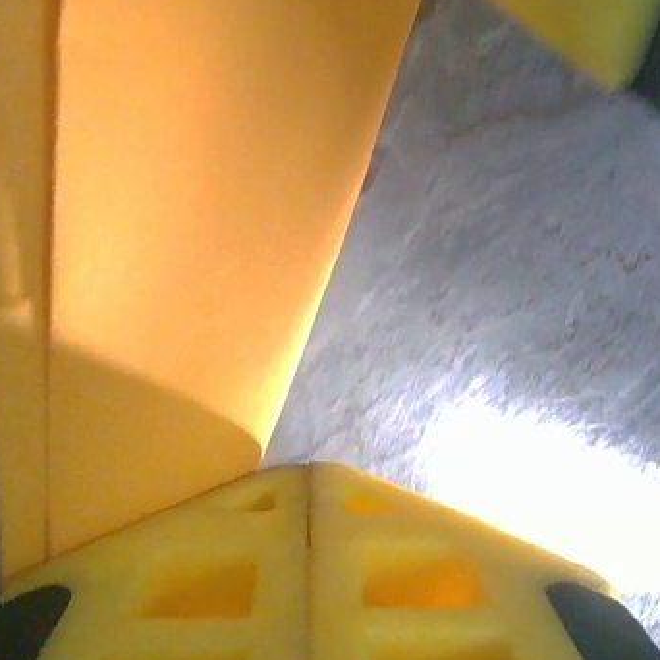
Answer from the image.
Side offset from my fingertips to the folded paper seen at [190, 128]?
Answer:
1.1 centimetres to the left
